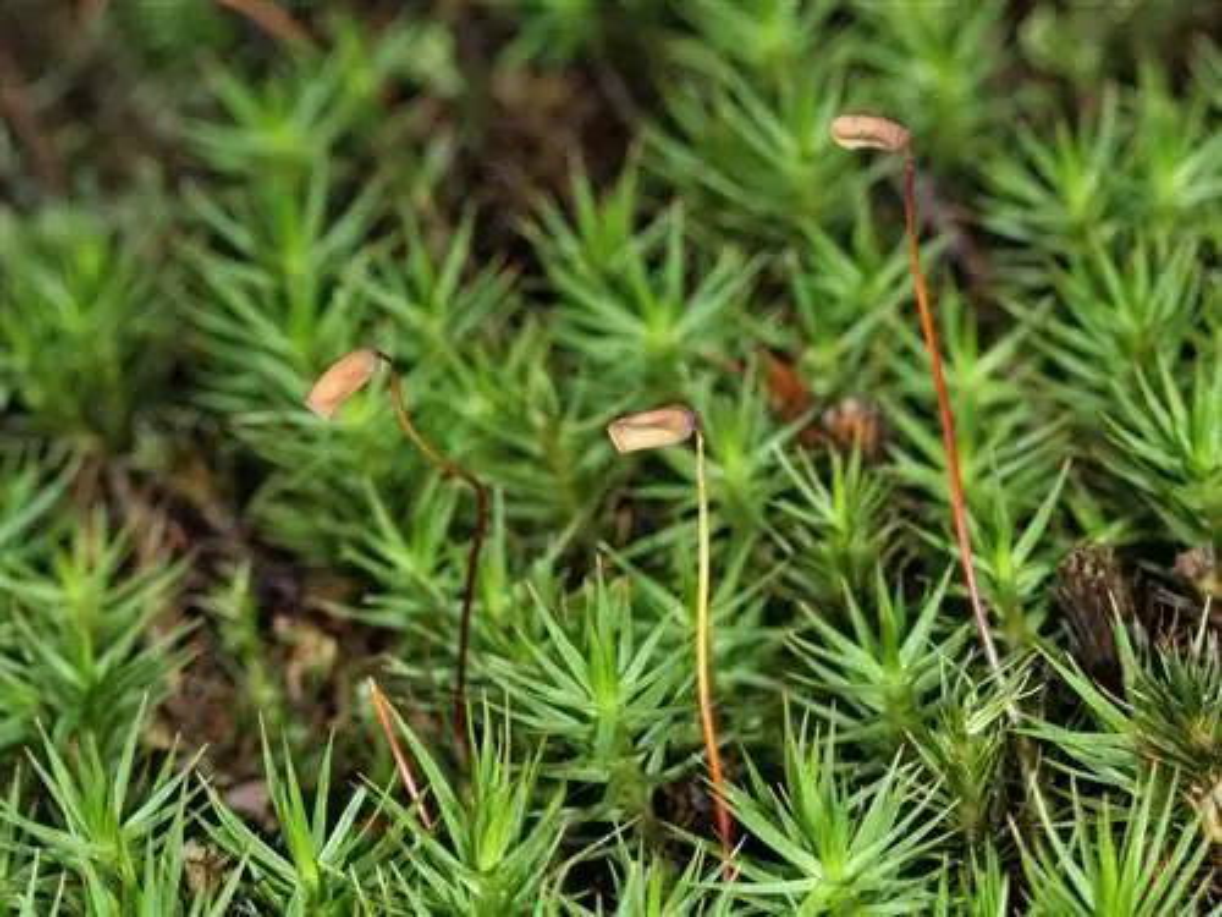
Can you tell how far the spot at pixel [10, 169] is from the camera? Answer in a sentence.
Along the camera's viewing axis, the spot at pixel [10, 169] is 0.248 m out.

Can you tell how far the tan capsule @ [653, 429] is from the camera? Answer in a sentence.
Along the camera's viewing axis, the tan capsule @ [653, 429] is 0.188 m out.

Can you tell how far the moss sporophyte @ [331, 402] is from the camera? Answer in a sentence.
Along the camera's viewing axis, the moss sporophyte @ [331, 402] is 0.189 m out.

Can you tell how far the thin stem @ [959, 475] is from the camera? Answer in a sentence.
Along the camera's viewing axis, the thin stem @ [959, 475] is 0.202 m out.

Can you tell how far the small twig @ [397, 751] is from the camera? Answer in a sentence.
Along the camera's viewing axis, the small twig @ [397, 751] is 0.195 m out.

